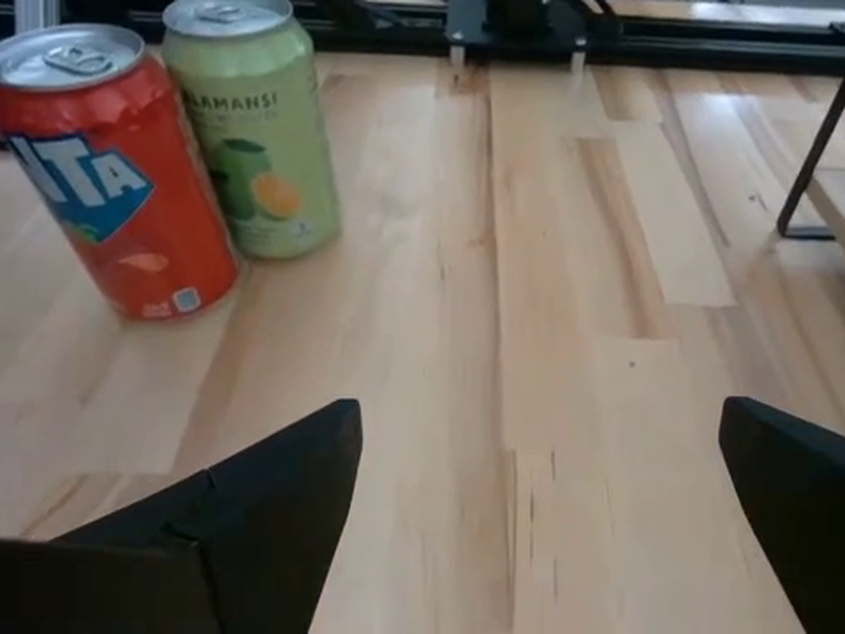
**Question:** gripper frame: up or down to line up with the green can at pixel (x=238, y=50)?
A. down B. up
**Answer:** B. up

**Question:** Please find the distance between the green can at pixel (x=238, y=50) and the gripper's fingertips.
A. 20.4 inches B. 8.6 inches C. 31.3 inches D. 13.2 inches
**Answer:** B. 8.6 inches

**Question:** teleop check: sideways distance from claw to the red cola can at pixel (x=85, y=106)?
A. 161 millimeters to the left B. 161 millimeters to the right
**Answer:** A. 161 millimeters to the left

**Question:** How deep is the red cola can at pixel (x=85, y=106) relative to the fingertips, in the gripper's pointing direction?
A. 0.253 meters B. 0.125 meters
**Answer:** B. 0.125 meters

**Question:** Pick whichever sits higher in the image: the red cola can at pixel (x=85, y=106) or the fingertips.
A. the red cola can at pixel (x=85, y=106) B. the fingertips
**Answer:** A. the red cola can at pixel (x=85, y=106)

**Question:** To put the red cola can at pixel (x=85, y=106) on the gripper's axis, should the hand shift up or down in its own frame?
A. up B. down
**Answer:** A. up

